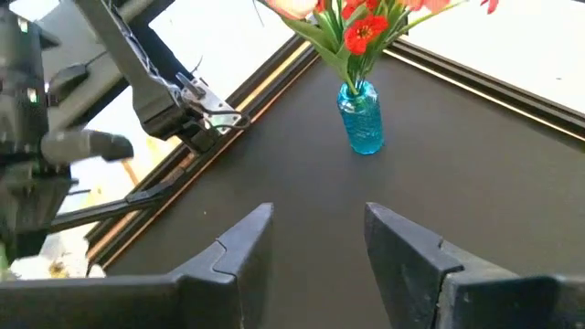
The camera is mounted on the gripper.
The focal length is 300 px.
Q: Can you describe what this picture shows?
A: A gripper's two dark fingers reach over a dark tabletop with a blue vase of red and orange flowers on it, and robotic equipment stands at the left.
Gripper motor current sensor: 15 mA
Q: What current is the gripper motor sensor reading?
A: The gripper motor current sensor reads 15 mA.
Q: Where does the blue vase @ (362, 119) sit laterally compared with the fingertips in cm? Answer in JSON. Use signs: + is right.
A: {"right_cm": 7.6}
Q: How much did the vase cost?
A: I can't tell the vase's price from the photo.
Q: Tell me how far into the scene the blue vase @ (362, 119) sits, measured from the camera. Use cm. Answer in JSON.
A: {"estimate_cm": 40.2}
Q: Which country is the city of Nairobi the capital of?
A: Nairobi is the capital of Kenya.
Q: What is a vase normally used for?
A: Holding flowers
